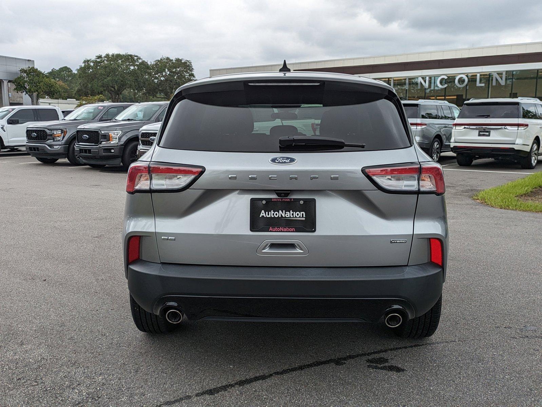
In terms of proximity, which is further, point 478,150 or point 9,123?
point 9,123

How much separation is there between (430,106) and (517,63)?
91.8ft

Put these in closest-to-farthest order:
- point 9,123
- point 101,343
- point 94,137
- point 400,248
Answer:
point 400,248, point 101,343, point 94,137, point 9,123

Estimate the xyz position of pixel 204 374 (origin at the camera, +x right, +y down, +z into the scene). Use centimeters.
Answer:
(-40, 104, 315)

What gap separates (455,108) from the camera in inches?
718

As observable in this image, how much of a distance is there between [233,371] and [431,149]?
14.4 meters

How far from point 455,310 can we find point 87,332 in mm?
2860

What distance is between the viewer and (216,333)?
12.4 ft

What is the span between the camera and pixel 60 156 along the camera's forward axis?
16.2m

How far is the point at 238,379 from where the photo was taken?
121 inches

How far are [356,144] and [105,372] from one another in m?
2.04

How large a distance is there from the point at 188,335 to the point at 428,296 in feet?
5.76

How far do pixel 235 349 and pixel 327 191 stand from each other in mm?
1356

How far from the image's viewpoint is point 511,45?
42.3 metres

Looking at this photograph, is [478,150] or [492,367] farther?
[478,150]

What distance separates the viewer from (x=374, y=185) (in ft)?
9.34

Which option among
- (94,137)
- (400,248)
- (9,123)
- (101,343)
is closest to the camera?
(400,248)

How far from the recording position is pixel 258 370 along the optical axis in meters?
3.20

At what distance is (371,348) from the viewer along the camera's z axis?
3.51m

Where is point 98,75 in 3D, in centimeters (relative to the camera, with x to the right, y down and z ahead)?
(-2488, -1843, 7462)

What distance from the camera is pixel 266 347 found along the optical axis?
11.6ft

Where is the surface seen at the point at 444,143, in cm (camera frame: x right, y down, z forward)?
(580, -199, 1733)

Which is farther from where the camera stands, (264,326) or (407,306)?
(264,326)
